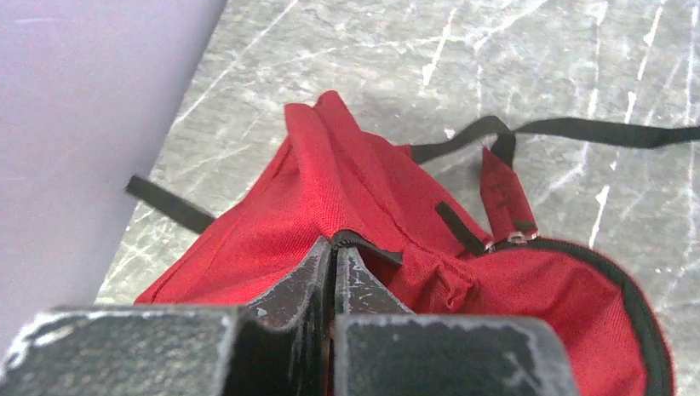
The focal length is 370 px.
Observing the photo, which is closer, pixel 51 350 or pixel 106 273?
pixel 51 350

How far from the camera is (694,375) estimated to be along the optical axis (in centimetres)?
35.5

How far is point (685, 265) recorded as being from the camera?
37.2 cm

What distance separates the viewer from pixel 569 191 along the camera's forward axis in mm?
396

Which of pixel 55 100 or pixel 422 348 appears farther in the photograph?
pixel 55 100

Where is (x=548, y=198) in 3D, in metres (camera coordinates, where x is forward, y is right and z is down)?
(0.396, 0.217, 0.001)

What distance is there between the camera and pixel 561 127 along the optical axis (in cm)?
40.7

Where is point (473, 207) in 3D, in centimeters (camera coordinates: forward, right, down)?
(40.2, 13.5, 1.0)

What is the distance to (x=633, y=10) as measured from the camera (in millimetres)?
420

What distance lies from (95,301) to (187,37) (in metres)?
0.34

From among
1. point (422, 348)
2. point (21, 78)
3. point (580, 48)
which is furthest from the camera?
point (580, 48)

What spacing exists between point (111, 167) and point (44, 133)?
0.09 meters

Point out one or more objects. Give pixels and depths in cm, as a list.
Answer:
- black strap (589, 129): 40.4 cm
- side wall (78, 121): 35.9 cm

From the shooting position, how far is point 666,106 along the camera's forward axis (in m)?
0.40

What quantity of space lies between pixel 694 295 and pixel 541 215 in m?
0.17

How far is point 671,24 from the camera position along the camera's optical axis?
16.26 inches

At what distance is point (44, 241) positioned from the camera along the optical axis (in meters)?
0.36

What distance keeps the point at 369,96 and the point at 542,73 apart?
20.2 centimetres
